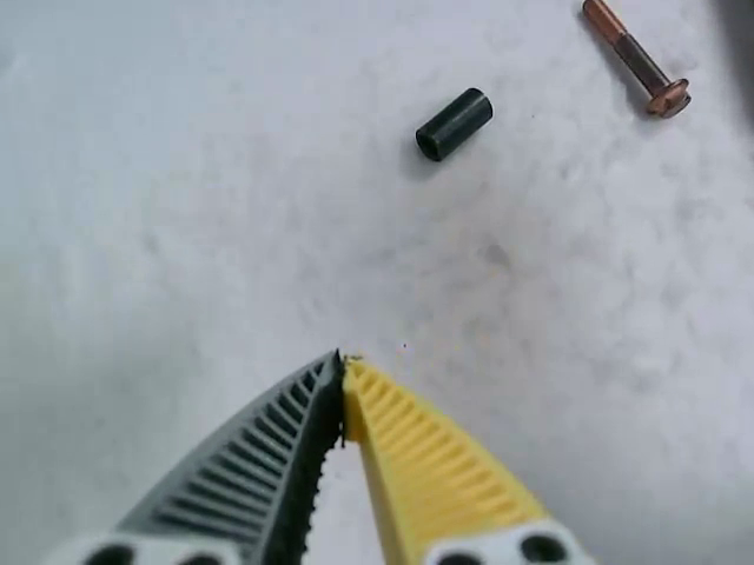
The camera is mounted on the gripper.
[INFO] the sleeve width, estimated: 1.7cm
[INFO] true length of the sleeve: 3.8cm
[INFO] the sleeve z distance from camera: 24.1cm
[INFO] the bolt depth from viewpoint: 26.2cm
